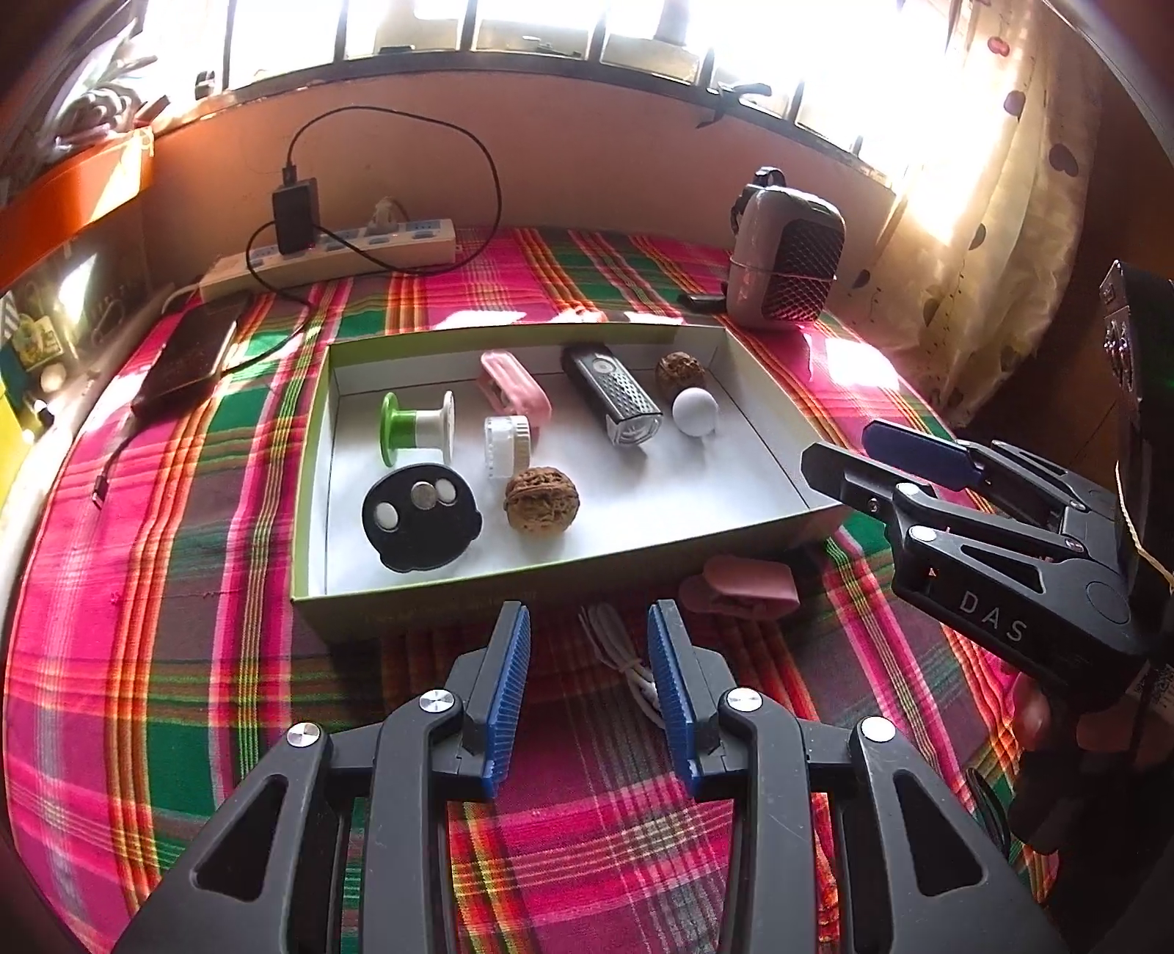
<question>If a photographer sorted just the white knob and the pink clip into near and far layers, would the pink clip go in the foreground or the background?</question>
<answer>the foreground</answer>
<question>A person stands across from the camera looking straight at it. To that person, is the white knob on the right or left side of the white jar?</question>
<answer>left</answer>
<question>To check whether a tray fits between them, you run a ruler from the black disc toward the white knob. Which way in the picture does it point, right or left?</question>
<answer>right</answer>
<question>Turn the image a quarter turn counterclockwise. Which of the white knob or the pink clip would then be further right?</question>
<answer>the pink clip</answer>
